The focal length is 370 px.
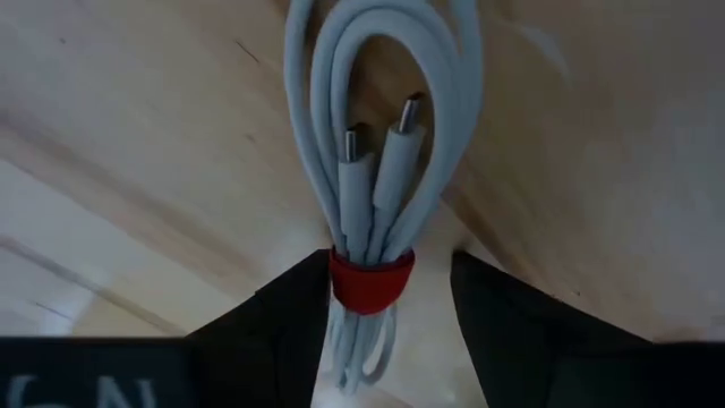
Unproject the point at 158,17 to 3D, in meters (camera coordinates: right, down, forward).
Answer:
(-0.043, -0.039, 0.074)

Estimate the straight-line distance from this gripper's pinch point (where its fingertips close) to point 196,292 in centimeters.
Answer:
8.2

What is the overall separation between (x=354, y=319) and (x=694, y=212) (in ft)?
0.305

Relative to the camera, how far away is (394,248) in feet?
0.311

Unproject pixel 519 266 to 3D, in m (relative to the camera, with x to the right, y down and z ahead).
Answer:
(0.045, 0.017, 0.106)

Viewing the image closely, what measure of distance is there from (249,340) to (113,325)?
154 millimetres

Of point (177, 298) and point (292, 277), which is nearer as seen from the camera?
point (292, 277)

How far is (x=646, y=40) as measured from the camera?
2.55 inches

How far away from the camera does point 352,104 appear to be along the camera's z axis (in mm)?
82

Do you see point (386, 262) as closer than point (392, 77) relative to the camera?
No

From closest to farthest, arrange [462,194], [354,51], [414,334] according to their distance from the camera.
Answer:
[354,51] < [462,194] < [414,334]

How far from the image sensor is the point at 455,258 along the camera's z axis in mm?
103

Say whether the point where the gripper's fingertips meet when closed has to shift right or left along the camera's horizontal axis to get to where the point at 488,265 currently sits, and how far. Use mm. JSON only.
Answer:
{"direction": "right", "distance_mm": 21}

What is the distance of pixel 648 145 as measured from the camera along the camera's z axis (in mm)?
77

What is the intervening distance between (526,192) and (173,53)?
0.284 feet

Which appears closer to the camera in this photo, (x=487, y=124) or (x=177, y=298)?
(x=487, y=124)

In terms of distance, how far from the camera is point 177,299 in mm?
146

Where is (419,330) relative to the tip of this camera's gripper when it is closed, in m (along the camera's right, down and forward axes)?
(0.010, 0.026, 0.025)

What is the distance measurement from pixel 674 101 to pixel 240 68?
0.289 feet

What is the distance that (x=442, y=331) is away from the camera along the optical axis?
0.438 ft

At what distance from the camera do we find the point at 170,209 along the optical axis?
11.1 centimetres

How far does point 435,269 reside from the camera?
0.367ft

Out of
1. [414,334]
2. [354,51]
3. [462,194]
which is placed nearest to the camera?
[354,51]

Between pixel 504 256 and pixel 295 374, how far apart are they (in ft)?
0.219

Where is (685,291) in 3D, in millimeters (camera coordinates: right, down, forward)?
(91, 24, 103)

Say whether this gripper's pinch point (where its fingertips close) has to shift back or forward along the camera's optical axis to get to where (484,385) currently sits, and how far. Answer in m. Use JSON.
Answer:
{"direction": "back", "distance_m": 0.023}

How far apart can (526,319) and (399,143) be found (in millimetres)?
44
